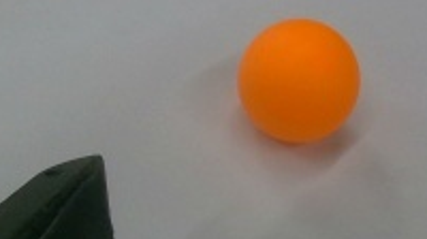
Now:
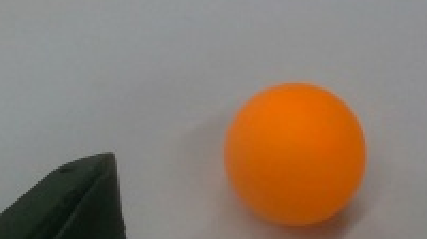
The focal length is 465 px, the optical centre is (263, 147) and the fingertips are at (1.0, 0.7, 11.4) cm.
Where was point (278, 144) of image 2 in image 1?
[284, 68]
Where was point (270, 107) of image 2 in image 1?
[277, 38]
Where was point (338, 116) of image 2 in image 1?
[335, 46]
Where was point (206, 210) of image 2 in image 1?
[218, 136]
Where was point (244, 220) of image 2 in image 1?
[253, 144]
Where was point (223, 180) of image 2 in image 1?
[235, 107]
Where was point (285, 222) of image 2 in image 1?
[288, 139]
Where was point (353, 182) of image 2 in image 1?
[349, 102]
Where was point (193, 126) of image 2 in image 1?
[204, 71]
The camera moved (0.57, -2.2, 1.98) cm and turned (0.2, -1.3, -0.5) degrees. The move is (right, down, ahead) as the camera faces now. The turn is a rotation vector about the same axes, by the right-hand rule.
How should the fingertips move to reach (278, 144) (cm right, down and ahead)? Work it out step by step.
Same point in image 1: (284, 68)
Lens distortion: small
With the camera's turn undone = (284, 68) rotated by (-0.2, 1.3, 0.5) degrees = (295, 70)
Disparity in y = 70 − 144 = -74 px
Pixels from centre = 70 − 147 = -77 px
Depth = (focal length × move down − pixels from centre × move ahead) ÷ disparity = (465 × (-2.2) − (-77) × 1.98) ÷ (-74) = (-1023 − (-152.46)) ÷ (-74) = -870.54 ÷ (-74) = 11.8 cm
Right of the camera = (x − centre x) × depth ÷ focal length = (278 − 263) × 11.8 ÷ 465 = 0.4 cm
Down from the camera = (y − centre y) × depth ÷ focal length = (144 − 147) × 11.8 ÷ 465 = -0.1 cm
Offset = (right, down, depth) − fingertips = (0.4, -0.1, 11.8) − (1.0, 0.7, 11.4) = (-0.6, -0.8, 0.4) cm
Between the fingers? maybe
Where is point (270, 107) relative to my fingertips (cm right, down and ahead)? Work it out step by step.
Same point in image 1: (277, 38)
Lens distortion: small
With the camera's turn undone = (277, 38) rotated by (-0.2, 1.3, 0.5) degrees = (288, 40)
Disparity in y = 40 − 107 = -67 px
Pixels from centre = 40 − 147 = -107 px
Depth = (focal length × move down − pixels from centre × move ahead) ÷ disparity = (465 × (-2.2) − (-107) × 1.98) ÷ (-67) = (-1023 − (-211.86)) ÷ (-67) = -811.14 ÷ (-67) = 12.1 cm
Right of the camera = (x − centre x) × depth ÷ focal length = (270 − 263) × 12.1 ÷ 465 = 0.2 cm
Down from the camera = (y − centre y) × depth ÷ focal length = (107 − 147) × 12.1 ÷ 465 = -1.0 cm
Offset = (right, down, depth) − fingertips = (0.2, -1.0, 12.1) − (1.0, 0.7, 11.4) = (-0.8, -1.7, 0.7) cm
Between the fingers? maybe
